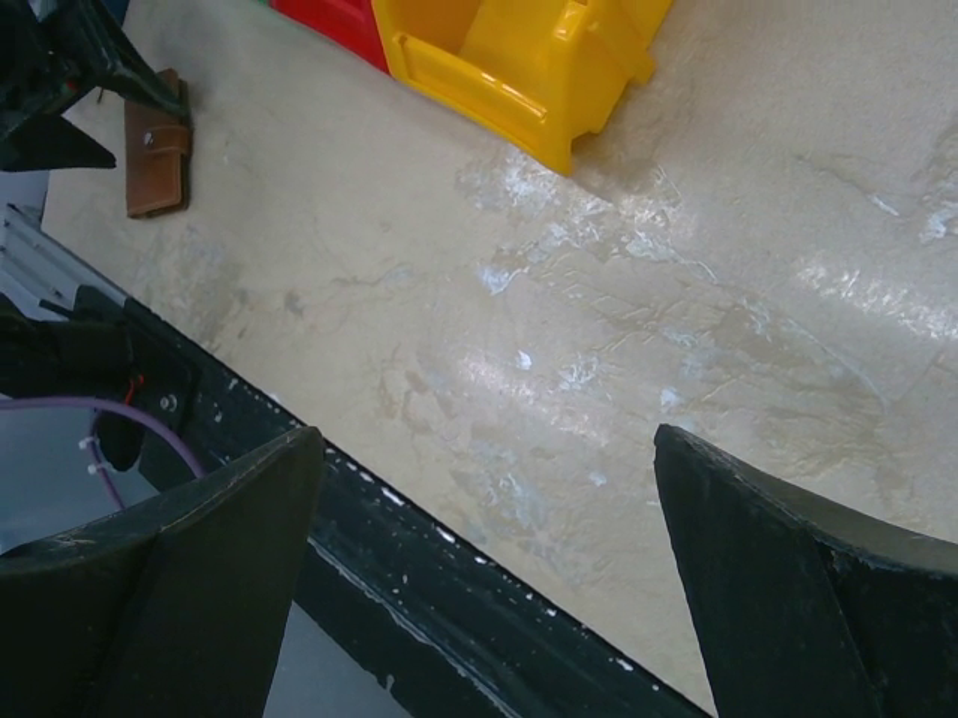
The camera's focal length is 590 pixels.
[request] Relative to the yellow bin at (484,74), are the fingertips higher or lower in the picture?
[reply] Lower.
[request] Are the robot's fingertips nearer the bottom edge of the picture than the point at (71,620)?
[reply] No.
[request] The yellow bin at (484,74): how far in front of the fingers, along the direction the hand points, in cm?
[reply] Around 18.8 centimeters.
